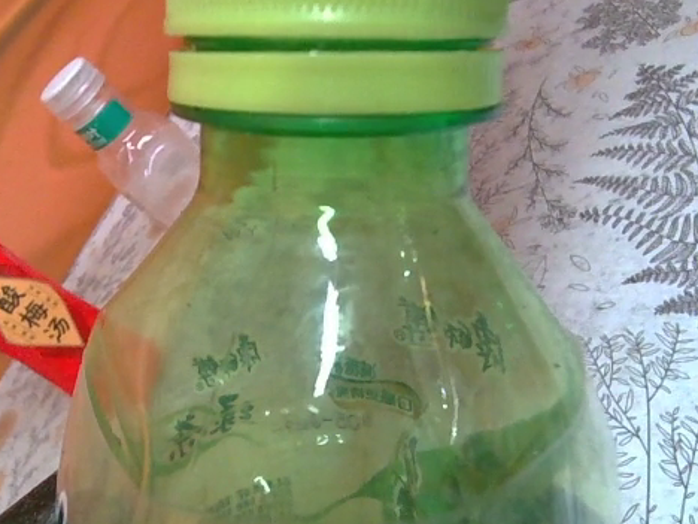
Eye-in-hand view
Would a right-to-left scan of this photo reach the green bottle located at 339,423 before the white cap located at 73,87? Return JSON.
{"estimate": "yes"}
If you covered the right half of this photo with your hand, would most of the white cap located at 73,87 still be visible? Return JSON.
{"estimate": "yes"}
